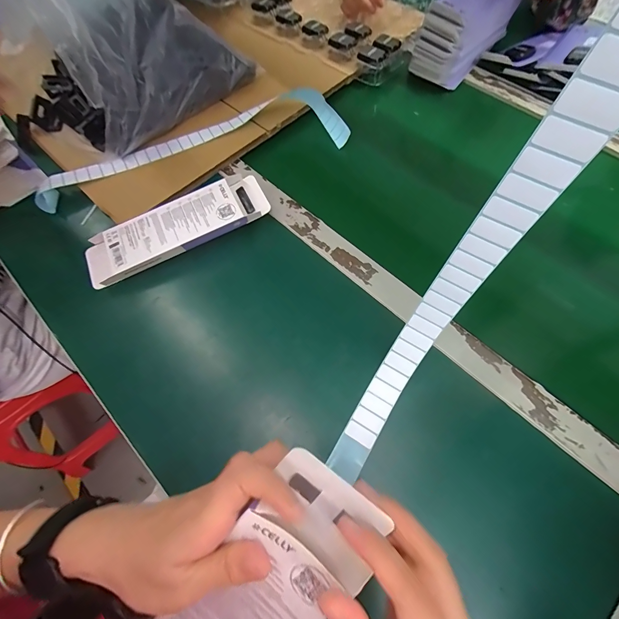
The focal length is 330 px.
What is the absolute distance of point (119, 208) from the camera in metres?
0.523

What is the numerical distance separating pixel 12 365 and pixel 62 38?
1.718 ft

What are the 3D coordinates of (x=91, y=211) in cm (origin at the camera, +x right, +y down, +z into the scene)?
(-30.9, -14.0, 47.5)

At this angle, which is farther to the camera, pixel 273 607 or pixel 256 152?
pixel 256 152

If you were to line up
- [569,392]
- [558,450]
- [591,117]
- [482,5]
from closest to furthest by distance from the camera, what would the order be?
1. [591,117]
2. [558,450]
3. [482,5]
4. [569,392]

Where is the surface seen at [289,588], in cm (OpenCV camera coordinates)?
(-1.1, 15.9, 19.0)

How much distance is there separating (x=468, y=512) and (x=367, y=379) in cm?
16.9

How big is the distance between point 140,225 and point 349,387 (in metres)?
0.323

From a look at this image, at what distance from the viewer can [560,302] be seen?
0.750 m

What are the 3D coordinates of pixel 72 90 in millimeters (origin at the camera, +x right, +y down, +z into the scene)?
(-378, -349, 533)

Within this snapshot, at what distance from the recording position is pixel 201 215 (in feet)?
1.360

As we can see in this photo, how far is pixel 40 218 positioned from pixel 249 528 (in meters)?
0.577

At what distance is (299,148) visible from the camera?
0.597 m

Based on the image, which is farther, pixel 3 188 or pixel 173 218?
pixel 3 188

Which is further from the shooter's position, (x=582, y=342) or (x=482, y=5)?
(x=582, y=342)

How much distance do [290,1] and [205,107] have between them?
321 mm

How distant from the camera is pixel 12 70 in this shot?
19.19 inches

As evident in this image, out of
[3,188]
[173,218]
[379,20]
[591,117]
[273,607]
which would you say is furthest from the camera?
[379,20]

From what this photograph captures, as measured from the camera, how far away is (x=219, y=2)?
635mm

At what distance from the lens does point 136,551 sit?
0.186 meters

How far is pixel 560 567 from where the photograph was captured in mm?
306

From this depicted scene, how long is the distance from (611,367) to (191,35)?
3.112ft

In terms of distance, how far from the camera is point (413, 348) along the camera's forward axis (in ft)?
1.120
